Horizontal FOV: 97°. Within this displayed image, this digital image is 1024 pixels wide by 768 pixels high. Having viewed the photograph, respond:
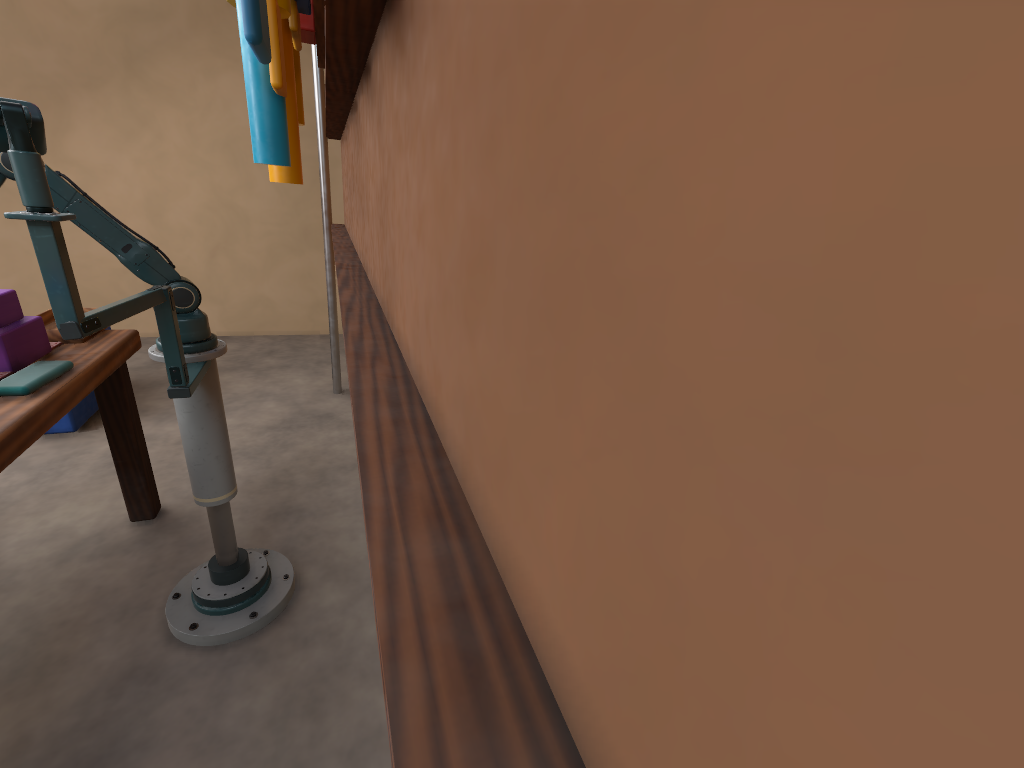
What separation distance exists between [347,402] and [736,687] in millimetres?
3189

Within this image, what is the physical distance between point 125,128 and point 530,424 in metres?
4.67

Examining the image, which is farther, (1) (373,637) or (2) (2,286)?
(2) (2,286)

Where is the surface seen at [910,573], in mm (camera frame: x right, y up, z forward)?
(71, -34, 81)

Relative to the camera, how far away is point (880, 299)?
8.3 centimetres

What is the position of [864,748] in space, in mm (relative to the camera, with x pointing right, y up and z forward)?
(70, -73, 90)

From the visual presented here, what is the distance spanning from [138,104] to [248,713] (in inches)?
164.02

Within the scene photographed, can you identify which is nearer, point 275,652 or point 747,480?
point 747,480

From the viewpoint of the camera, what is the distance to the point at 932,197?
75mm

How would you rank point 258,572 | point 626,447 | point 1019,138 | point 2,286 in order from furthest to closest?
point 2,286 → point 258,572 → point 626,447 → point 1019,138

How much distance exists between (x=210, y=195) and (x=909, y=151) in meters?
4.67

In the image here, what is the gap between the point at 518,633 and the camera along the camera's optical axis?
26.3cm

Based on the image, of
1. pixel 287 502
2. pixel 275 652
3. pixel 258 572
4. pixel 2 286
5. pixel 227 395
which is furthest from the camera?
pixel 2 286

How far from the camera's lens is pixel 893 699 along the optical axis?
0.279 ft

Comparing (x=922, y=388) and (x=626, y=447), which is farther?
(x=626, y=447)

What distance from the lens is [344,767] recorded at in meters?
1.15

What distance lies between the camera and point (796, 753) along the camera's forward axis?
10.5cm

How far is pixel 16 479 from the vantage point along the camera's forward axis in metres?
2.06

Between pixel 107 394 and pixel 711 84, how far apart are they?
2.18 metres

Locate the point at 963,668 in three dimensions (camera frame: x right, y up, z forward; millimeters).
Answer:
(75, -47, 75)

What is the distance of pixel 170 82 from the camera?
336.5cm

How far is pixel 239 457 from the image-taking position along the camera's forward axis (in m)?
2.37

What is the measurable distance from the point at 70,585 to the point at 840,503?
7.466ft
